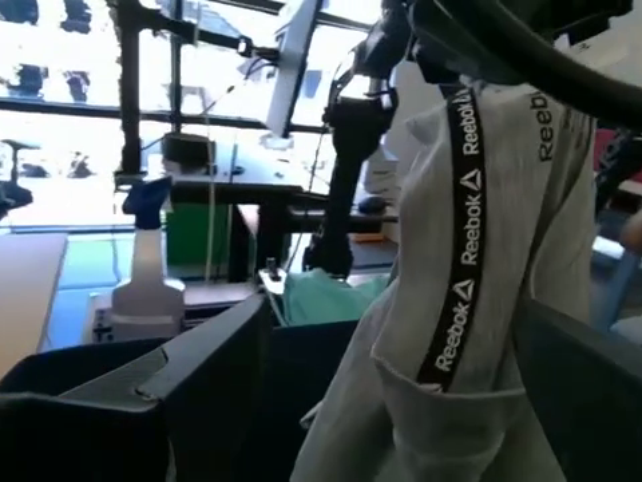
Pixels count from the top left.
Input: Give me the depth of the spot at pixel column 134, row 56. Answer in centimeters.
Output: Roughly 96.9 centimeters.
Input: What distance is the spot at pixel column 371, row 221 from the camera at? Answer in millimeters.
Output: Around 1010 millimeters.
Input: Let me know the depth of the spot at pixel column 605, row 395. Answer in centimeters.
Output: Roughly 7.0 centimeters from the viewpoint.
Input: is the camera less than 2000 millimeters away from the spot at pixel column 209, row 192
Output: yep
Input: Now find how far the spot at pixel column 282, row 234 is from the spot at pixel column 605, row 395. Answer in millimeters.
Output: Best guess: 1128 millimeters.
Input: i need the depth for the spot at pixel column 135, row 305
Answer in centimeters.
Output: It's roughly 56.4 centimeters from the lens.
